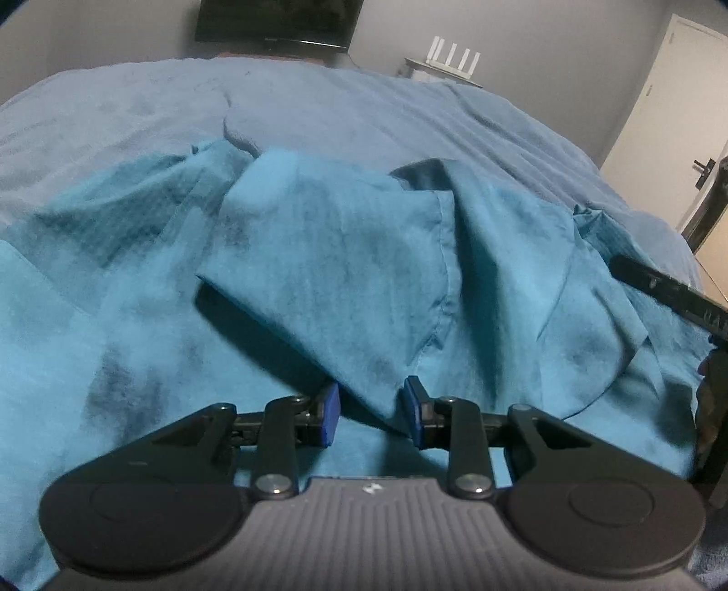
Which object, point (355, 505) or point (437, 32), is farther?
point (437, 32)

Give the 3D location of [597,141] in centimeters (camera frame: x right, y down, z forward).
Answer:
(180.0, -132.8, 209.6)

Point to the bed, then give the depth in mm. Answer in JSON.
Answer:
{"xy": [136, 113], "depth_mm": 385}

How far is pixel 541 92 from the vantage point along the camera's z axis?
177.4cm

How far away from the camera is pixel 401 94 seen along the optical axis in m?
0.749

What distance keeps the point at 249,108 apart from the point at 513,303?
500 mm

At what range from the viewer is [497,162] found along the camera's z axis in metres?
0.618

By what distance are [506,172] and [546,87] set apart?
1915 mm

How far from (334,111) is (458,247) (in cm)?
47.5

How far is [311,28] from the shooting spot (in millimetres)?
1289

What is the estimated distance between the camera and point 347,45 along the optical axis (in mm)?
1392

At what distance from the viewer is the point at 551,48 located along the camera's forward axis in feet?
5.037

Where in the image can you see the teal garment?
(136, 318)

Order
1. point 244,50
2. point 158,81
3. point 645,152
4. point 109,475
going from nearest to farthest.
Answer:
point 109,475
point 158,81
point 244,50
point 645,152

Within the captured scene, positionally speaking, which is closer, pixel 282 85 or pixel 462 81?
pixel 282 85

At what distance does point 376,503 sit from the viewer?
61 mm

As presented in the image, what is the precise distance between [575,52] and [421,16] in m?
1.128

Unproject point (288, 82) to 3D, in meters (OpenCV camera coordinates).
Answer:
(-0.186, -0.489, 0.617)

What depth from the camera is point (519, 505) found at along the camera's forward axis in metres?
0.056
